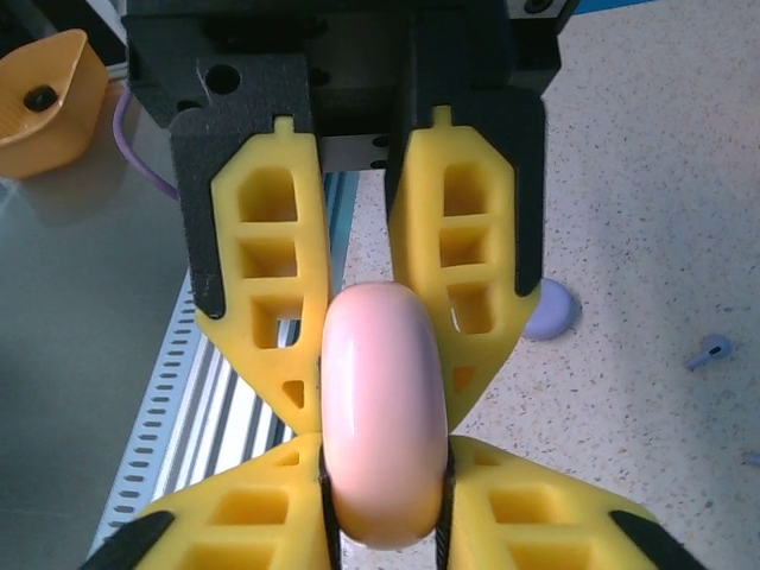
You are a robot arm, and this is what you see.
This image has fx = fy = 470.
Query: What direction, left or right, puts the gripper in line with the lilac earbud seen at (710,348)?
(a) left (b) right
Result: (b) right
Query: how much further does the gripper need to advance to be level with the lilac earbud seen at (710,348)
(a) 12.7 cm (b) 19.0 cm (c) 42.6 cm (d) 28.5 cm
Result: (b) 19.0 cm
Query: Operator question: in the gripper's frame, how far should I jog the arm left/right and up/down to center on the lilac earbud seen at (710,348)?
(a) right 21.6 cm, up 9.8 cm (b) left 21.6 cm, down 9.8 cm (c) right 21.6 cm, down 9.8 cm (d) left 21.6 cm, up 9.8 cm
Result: (c) right 21.6 cm, down 9.8 cm
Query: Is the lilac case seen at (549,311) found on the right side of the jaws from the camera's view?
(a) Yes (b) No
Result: (a) Yes
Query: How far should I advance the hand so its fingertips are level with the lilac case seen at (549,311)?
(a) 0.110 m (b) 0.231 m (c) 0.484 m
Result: (b) 0.231 m
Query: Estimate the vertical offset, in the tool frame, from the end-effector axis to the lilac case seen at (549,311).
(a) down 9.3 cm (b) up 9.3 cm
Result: (a) down 9.3 cm
